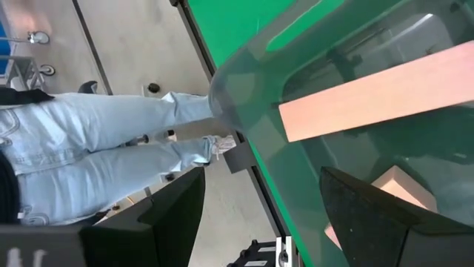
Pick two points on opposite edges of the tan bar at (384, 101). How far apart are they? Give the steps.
True size ≈ 2.9 cm
Endpoints: (375, 74), (390, 119)
Apparent size = sqrt((390 - 375)^2 + (119 - 74)^2) = 47 px
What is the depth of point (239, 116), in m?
0.159
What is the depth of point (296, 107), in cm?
18.2
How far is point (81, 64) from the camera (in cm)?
207.7
